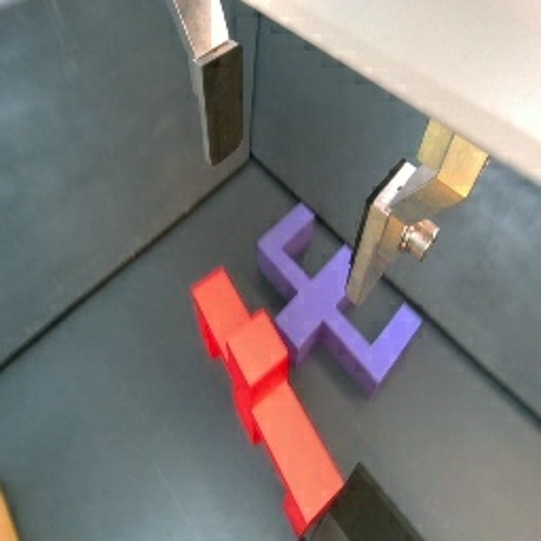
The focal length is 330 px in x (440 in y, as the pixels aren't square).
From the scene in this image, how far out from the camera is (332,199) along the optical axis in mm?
386

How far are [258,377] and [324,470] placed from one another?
6.3 centimetres

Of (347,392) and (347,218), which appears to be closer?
(347,392)

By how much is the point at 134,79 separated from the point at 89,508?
1.023ft

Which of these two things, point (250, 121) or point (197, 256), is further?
point (250, 121)

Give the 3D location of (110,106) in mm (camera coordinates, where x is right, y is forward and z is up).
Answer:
(-159, 342, 130)

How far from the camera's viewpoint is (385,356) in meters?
0.290

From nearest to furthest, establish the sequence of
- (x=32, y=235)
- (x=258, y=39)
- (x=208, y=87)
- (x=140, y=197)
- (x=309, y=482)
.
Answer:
1. (x=208, y=87)
2. (x=309, y=482)
3. (x=32, y=235)
4. (x=140, y=197)
5. (x=258, y=39)

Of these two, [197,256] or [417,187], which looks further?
[197,256]

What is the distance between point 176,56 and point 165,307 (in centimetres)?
21.7

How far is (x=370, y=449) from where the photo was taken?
0.283 m

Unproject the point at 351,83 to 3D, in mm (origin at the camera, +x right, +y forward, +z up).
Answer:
(100, 374, 162)

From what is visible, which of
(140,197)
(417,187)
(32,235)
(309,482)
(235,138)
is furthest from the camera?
(140,197)

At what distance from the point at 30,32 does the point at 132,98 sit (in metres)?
0.092

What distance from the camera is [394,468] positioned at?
276 millimetres

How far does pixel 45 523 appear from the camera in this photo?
25.6 cm

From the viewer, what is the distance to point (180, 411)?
29.6 centimetres

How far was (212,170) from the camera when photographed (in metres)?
0.412

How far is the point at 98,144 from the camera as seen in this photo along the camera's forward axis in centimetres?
33.8

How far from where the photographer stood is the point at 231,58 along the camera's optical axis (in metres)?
0.150

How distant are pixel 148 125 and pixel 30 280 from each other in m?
0.168

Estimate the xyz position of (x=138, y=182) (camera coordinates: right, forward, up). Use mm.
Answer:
(-138, 363, 74)

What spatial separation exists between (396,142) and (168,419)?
308 millimetres
